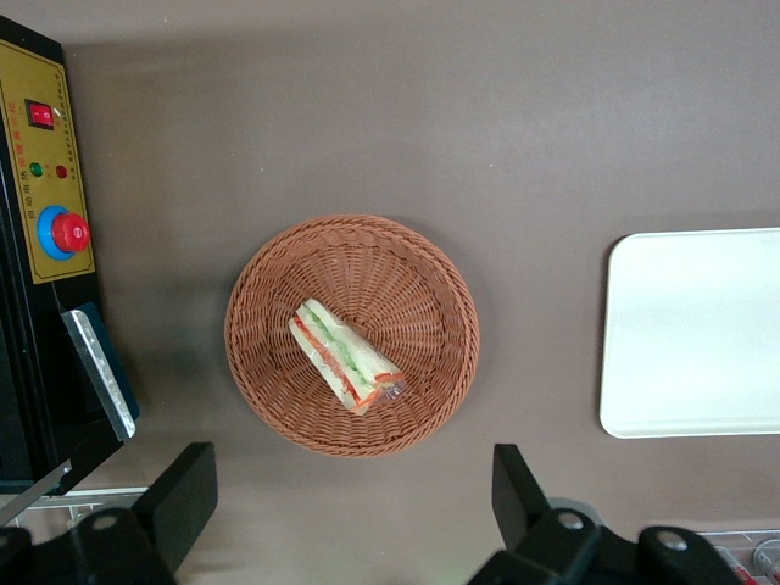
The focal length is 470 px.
Give a pixel on a sandwich, and its distance along the optical axis in millimeters.
=> (346,356), 507 millimeters
